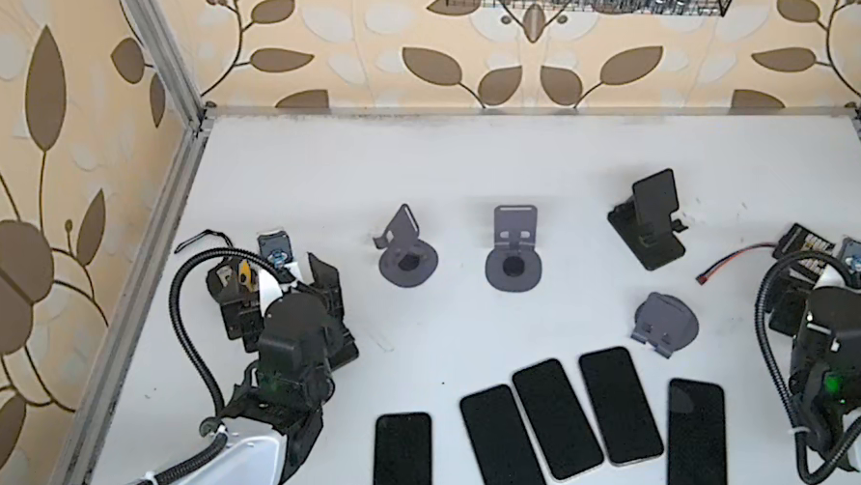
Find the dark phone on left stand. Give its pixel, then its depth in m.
(511, 466), 0.852 m
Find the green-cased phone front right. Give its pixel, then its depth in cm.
(402, 444), 87.0 cm
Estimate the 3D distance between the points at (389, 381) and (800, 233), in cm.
63.4
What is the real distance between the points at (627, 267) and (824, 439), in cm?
40.1
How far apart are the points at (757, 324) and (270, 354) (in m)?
0.478
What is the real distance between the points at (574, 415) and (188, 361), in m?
0.460
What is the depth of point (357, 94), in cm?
124.2
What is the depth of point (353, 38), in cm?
115.0
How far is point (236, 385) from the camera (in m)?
0.698
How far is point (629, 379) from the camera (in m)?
0.918
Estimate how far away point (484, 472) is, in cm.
84.1
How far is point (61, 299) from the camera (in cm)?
92.0
